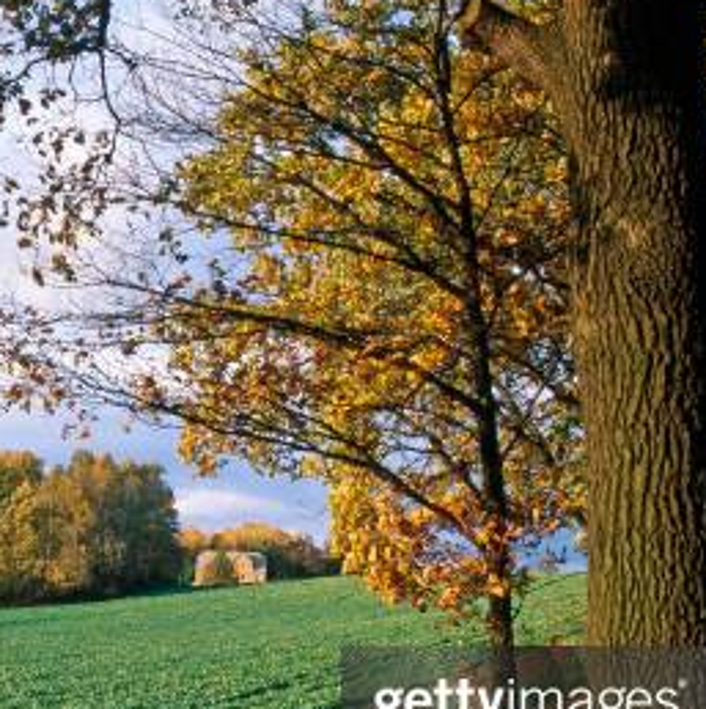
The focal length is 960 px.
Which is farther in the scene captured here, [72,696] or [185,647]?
[185,647]

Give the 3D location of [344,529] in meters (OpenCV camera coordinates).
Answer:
(-0.12, 1.89, 10.26)

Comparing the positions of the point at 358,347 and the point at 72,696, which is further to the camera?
the point at 72,696

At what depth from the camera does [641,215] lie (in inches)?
210

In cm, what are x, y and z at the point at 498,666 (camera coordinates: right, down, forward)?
(150, 333, 1028)

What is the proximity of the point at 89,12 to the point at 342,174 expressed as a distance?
9.64ft

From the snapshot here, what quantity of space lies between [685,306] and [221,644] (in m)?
44.9

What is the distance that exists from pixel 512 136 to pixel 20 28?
462 cm

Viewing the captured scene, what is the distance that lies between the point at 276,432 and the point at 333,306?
4.67ft

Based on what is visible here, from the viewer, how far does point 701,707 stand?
489cm

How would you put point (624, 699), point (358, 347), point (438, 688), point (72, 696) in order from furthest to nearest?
point (72, 696), point (438, 688), point (358, 347), point (624, 699)

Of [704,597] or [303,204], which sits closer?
[704,597]

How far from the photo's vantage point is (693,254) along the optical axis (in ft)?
17.5

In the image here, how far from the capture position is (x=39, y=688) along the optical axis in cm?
3269

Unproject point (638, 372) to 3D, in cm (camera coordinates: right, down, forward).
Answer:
(142, 12, 524)

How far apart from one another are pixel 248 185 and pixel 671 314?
4.96 metres

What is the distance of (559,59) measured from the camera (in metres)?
5.91

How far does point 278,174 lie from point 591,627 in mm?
5337

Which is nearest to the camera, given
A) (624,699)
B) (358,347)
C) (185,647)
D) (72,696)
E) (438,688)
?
(624,699)

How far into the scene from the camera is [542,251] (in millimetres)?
9096

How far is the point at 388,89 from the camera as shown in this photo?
9.40 m

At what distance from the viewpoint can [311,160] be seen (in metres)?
9.30

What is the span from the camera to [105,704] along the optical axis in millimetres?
27538
